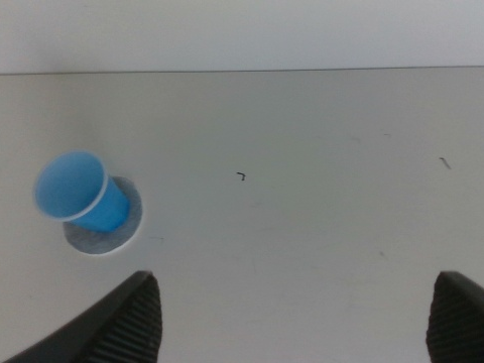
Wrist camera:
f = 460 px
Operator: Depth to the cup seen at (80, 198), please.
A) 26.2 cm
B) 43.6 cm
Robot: B
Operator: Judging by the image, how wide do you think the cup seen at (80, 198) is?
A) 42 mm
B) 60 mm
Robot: B
